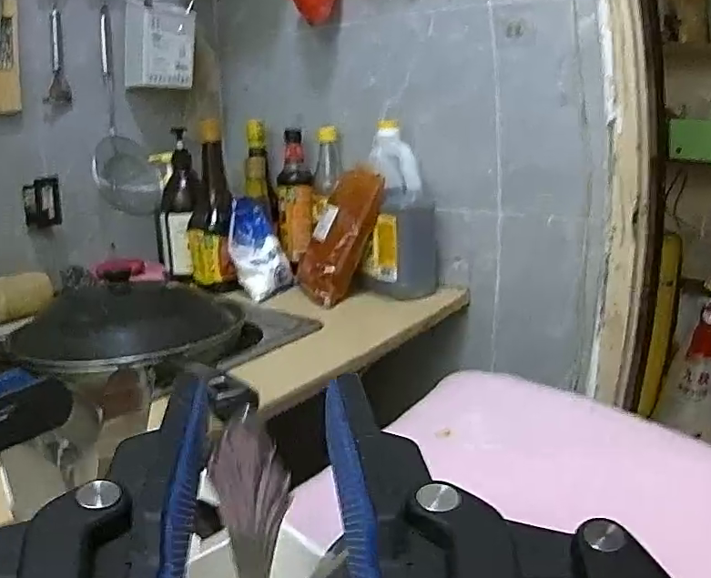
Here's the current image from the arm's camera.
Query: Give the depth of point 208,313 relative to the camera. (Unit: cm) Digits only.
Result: 66.2
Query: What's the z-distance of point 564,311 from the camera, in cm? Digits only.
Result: 76.6
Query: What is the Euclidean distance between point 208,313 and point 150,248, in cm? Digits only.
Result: 38.4
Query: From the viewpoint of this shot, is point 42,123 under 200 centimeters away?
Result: yep
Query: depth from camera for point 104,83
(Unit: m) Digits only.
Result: 0.845
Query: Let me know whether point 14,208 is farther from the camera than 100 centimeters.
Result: nope
